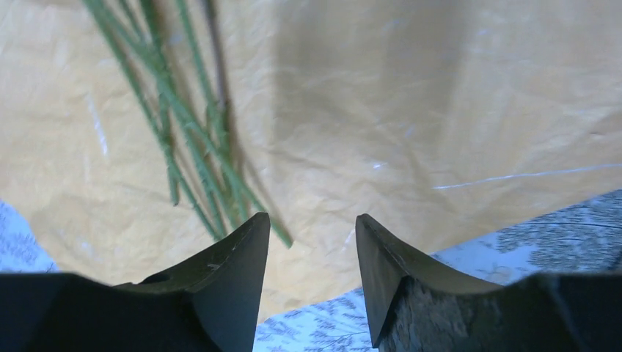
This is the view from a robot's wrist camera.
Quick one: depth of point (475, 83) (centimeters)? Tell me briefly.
It's about 16.5 centimeters away.
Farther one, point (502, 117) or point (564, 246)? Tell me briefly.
That's point (564, 246).
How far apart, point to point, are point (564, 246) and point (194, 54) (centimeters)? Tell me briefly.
The distance is about 25.4 centimeters.
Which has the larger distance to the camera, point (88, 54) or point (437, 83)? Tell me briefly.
Point (88, 54).
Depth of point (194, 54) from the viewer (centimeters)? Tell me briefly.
It's roughly 18.4 centimeters from the lens.
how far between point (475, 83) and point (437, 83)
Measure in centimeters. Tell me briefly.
Close to 1.9 centimeters.
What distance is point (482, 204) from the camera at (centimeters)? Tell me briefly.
19.3 centimeters from the camera.
